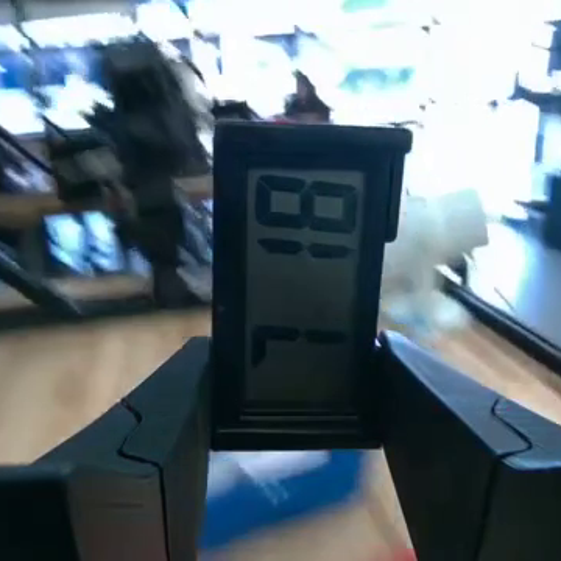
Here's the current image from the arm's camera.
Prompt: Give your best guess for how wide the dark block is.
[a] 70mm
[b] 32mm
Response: [b]

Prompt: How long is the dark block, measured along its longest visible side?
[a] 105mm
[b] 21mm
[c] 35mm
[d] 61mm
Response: [d]

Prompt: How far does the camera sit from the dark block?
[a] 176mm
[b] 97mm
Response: [b]

